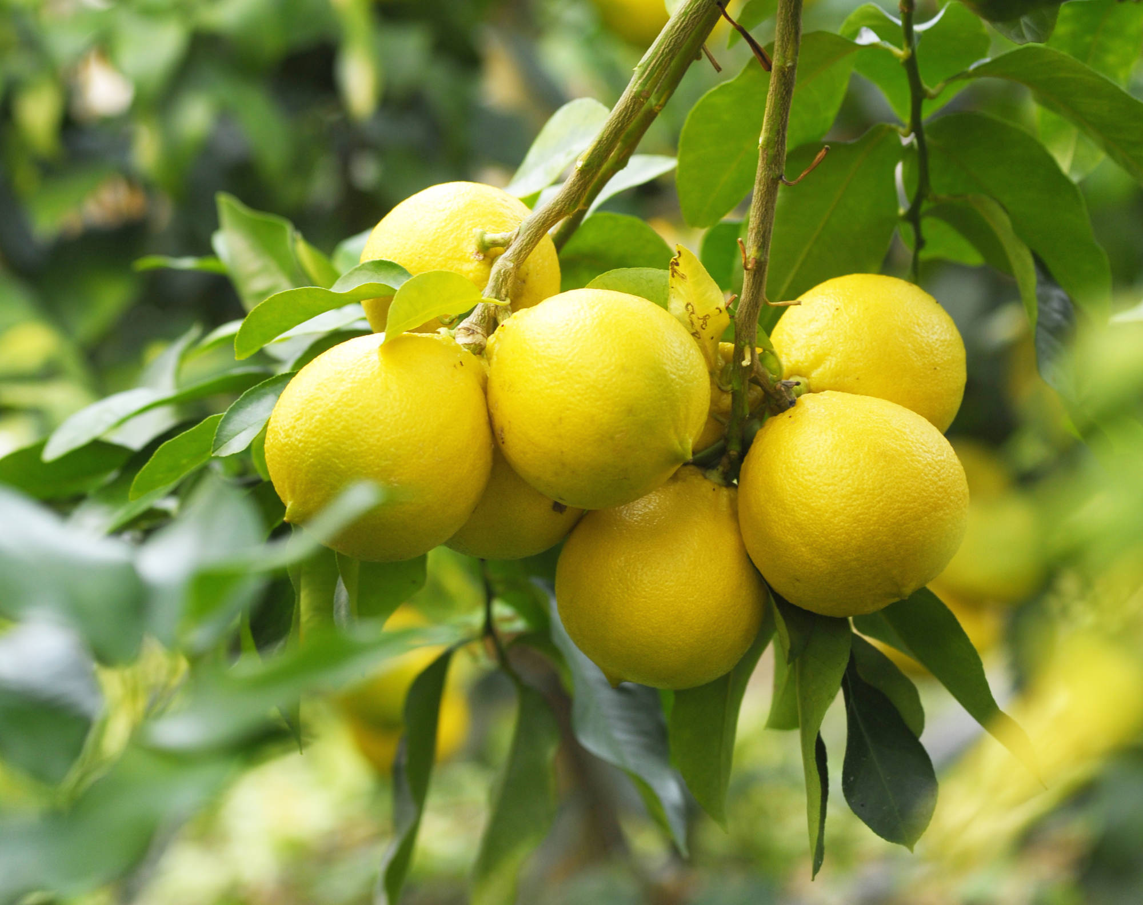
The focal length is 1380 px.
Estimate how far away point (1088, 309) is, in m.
0.488
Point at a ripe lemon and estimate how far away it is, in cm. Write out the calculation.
Pixel: (850, 501)
Opposite edges: (738, 501), (967, 504)
Span in the image = sqrt((967 - 738)^2 + (504 - 501)^2) = 229 px
Physical span: about 6.8 cm
Distance = focal length * physical span / span in the image = 1380 * 6.8 / 229 = 41.0 cm
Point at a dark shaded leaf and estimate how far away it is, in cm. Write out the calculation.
Pixel: (712, 728)
Opposite edges: (696, 799), (769, 607)
Span in the image = sqrt((769 - 696)^2 + (799 - 607)^2) = 205 px
Physical span: about 7.1 cm
Distance = focal length * physical span / span in the image = 1380 * 7.1 / 205 = 47.8 cm
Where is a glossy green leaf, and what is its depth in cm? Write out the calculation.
Pixel: (811, 712)
Opposite edges: (814, 872), (823, 616)
Span in the image = sqrt((823 - 814)^2 + (872 - 616)^2) = 256 px
Physical span: about 7.8 cm
Distance = focal length * physical span / span in the image = 1380 * 7.8 / 256 = 42.0 cm
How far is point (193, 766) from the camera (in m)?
0.277
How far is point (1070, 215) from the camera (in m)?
0.481
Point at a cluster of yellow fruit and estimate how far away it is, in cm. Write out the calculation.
Pixel: (631, 445)
Opposite edges: (282, 400), (962, 497)
Span in the image = sqrt((962 - 282)^2 + (497 - 400)^2) = 687 px
Physical span: about 20.5 cm
Distance = focal length * physical span / span in the image = 1380 * 20.5 / 687 = 41.2 cm
